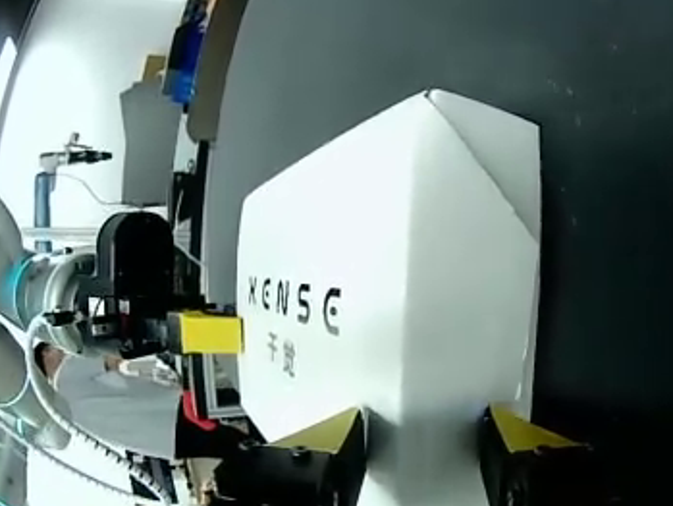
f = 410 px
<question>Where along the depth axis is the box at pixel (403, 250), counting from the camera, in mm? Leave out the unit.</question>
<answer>94</answer>
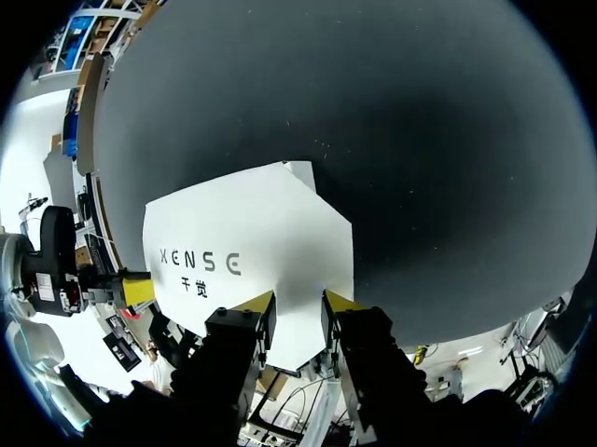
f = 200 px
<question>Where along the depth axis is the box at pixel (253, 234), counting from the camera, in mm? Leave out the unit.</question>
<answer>128</answer>
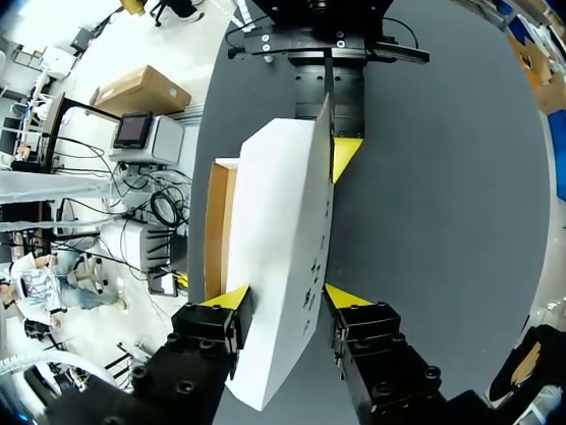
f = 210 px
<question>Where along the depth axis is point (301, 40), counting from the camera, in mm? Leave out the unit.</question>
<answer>102</answer>
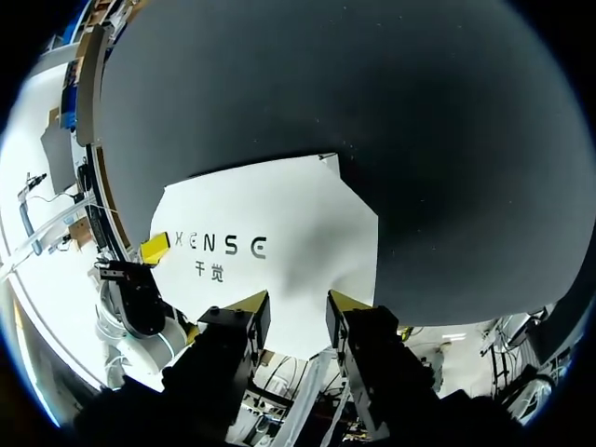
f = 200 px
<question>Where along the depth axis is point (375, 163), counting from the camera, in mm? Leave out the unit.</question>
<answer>143</answer>
